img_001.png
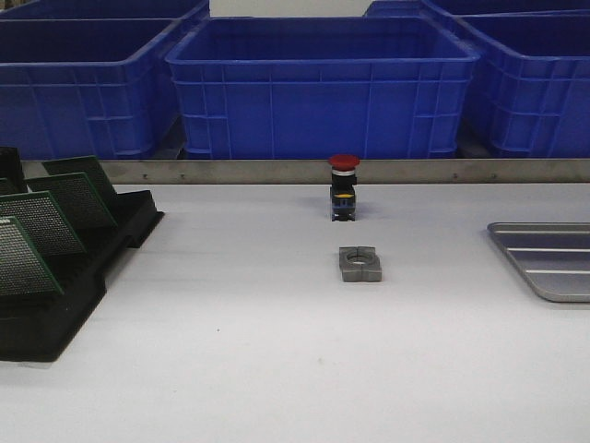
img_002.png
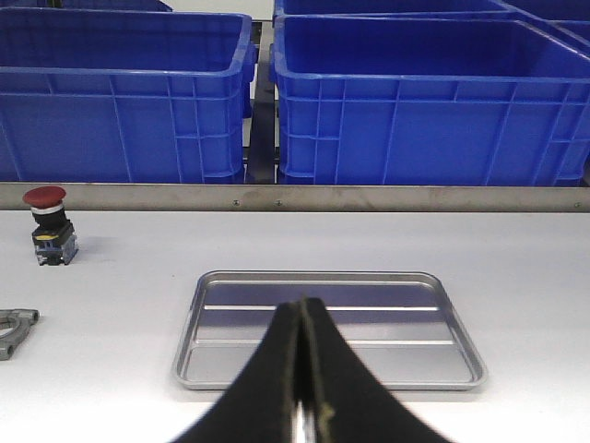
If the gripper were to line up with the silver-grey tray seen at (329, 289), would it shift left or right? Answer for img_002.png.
right
